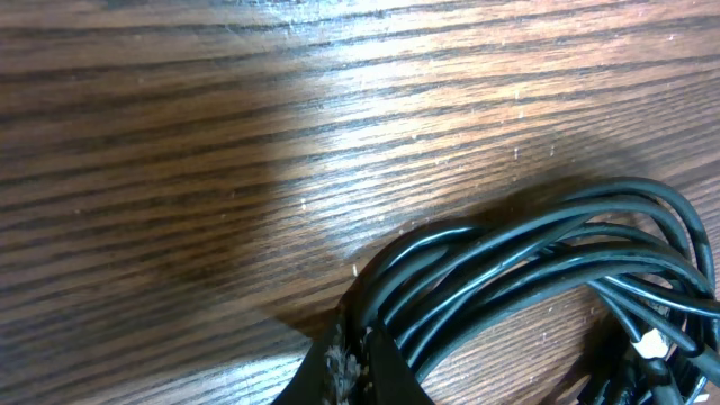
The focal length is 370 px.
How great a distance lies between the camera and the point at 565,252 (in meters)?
0.103

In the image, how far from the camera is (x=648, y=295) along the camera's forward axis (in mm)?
110

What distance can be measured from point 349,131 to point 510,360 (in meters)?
0.100

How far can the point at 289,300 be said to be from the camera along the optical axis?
0.089m

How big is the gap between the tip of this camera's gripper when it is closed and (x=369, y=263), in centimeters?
1.9

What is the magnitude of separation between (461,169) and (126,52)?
0.076m

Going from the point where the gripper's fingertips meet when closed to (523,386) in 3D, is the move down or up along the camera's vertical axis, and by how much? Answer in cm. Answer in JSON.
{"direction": "down", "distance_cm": 3.4}

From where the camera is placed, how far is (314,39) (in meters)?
0.073

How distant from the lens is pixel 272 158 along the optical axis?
0.077 meters

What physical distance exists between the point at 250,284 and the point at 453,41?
7.3 cm

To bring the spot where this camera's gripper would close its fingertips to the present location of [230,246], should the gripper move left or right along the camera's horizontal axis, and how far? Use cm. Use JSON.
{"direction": "left", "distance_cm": 2.8}

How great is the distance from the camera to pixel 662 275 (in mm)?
115

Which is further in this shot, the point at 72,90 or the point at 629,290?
the point at 629,290

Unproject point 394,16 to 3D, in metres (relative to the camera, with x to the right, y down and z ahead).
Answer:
(0.007, -0.040, 0.077)

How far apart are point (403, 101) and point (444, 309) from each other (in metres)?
0.055

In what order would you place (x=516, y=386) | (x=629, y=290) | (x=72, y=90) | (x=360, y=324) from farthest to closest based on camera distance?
(x=516, y=386), (x=629, y=290), (x=360, y=324), (x=72, y=90)

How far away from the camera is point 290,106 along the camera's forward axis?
0.075m

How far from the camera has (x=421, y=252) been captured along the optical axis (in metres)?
0.096

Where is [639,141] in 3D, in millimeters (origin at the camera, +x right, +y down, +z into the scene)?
(88, -20, 114)

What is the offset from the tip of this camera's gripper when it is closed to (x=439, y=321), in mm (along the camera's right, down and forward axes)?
(22, -3, 2)

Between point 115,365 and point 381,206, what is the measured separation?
6.9cm

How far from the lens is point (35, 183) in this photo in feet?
0.211

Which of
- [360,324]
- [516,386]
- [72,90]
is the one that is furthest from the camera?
[516,386]

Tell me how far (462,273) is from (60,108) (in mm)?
93

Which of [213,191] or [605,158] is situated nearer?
[213,191]

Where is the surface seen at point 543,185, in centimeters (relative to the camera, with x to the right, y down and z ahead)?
(5.3, -0.5, 10.6)
